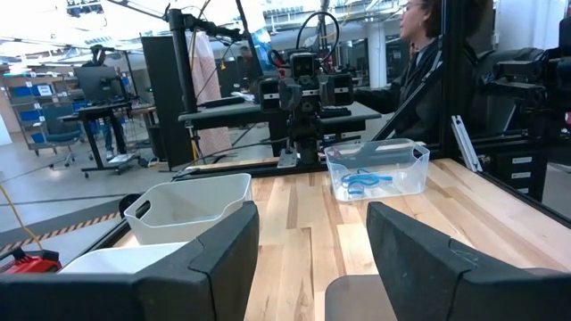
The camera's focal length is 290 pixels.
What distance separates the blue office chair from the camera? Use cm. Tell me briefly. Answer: Its depth is about 456.1 centimetres.
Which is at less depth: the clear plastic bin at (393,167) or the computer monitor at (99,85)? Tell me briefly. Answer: The clear plastic bin.
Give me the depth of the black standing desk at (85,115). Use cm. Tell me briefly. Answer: 389.4 centimetres from the camera.
